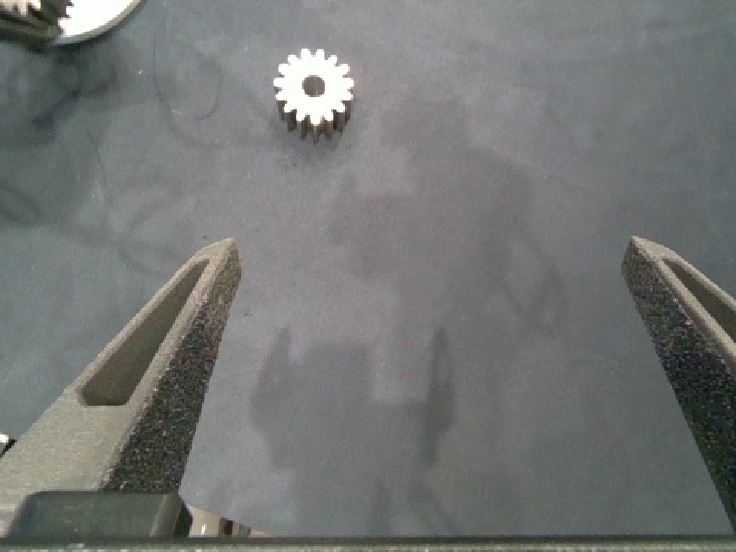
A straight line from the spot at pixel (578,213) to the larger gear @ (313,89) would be 8.0 in long.
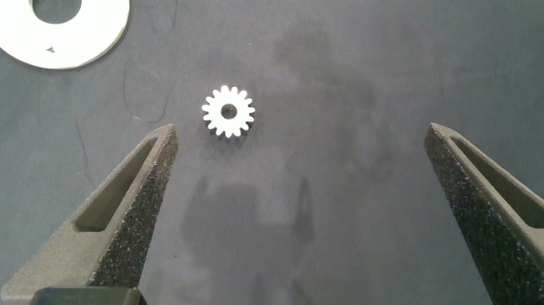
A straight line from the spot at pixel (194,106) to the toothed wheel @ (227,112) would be 1.4 in long.
